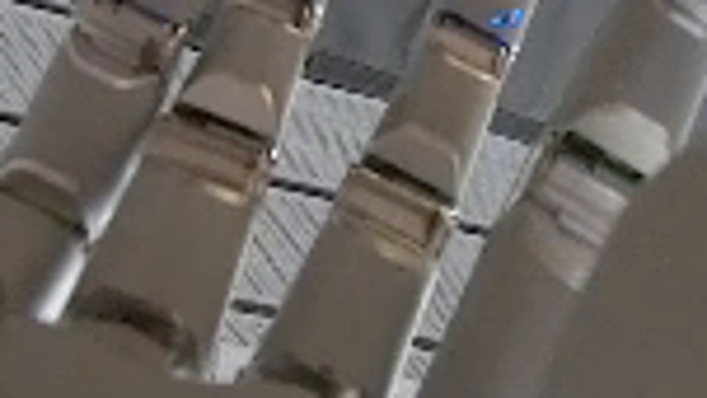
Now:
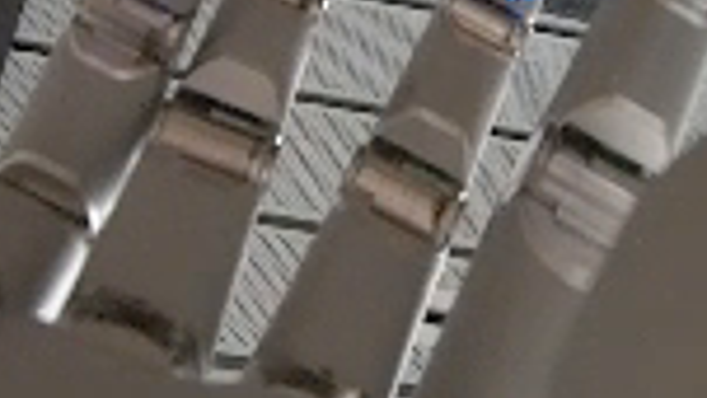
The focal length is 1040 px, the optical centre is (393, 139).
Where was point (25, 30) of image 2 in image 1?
out of view
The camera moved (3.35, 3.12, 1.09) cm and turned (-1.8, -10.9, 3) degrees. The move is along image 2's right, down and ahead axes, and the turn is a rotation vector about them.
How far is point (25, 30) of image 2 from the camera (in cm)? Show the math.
In image 1: out of view, so can't triangulate
Estimated depth ≈ 155.3 cm
